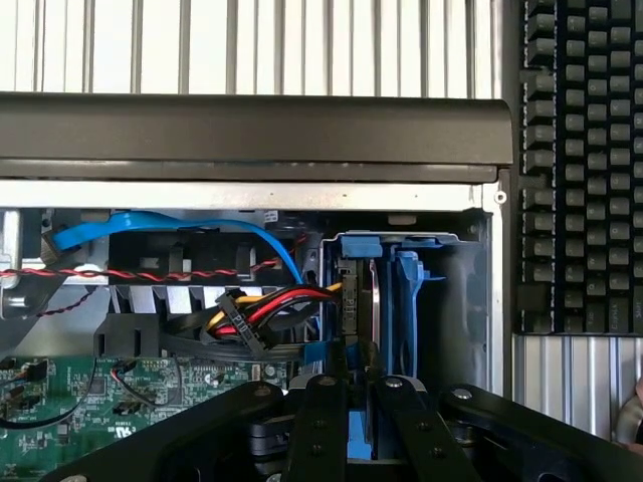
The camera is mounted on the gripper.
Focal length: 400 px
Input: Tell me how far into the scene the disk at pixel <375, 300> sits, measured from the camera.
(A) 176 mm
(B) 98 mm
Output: A
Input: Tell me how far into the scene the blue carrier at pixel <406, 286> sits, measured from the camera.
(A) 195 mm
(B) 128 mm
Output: A
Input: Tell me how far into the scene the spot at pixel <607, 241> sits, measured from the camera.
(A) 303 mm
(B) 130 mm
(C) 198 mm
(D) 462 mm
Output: A
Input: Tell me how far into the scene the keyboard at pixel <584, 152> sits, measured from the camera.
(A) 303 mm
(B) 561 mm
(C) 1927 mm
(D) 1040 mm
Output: A
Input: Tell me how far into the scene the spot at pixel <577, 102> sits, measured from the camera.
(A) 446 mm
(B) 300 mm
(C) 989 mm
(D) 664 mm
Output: B
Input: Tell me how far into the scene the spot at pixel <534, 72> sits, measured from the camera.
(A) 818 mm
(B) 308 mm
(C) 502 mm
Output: B
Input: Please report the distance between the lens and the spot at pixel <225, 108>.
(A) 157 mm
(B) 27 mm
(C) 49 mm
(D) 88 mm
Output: A
